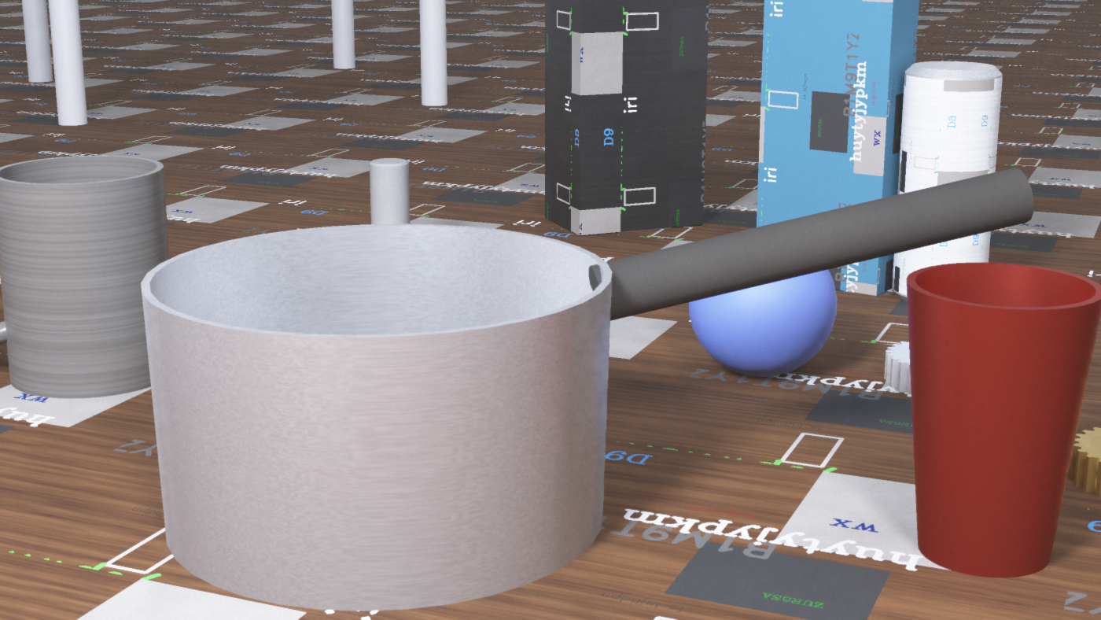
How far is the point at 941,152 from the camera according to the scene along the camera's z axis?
864 millimetres

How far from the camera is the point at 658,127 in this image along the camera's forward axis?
3.511 feet

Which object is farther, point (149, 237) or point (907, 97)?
point (907, 97)

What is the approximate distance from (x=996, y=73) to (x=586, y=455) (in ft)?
1.403

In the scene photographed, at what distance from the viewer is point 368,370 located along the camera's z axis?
0.494m

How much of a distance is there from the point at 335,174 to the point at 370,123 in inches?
11.07

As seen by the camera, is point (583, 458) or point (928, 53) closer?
point (583, 458)

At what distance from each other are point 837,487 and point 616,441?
101mm

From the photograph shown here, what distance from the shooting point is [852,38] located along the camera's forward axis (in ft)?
2.908

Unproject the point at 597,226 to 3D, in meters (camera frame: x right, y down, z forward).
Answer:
(0.032, -0.057, 1.071)

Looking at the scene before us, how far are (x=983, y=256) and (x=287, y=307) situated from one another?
42.9cm

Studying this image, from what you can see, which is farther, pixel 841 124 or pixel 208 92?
pixel 208 92

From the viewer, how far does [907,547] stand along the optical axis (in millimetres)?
568

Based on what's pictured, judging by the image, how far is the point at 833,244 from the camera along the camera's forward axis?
59.1 cm

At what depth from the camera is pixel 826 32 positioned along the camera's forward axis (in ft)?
2.935

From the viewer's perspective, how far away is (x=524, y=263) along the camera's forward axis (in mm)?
637

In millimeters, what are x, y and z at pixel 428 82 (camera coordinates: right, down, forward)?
(-131, -245, 1688)
